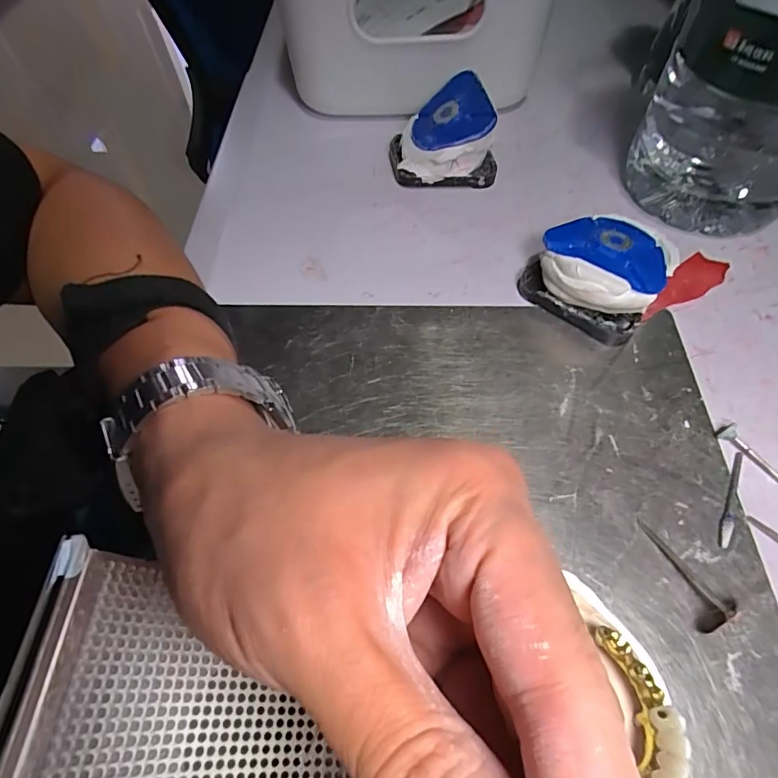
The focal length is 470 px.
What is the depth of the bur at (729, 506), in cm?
20.8
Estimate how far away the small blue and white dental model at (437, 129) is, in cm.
32.0
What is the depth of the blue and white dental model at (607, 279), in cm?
26.2
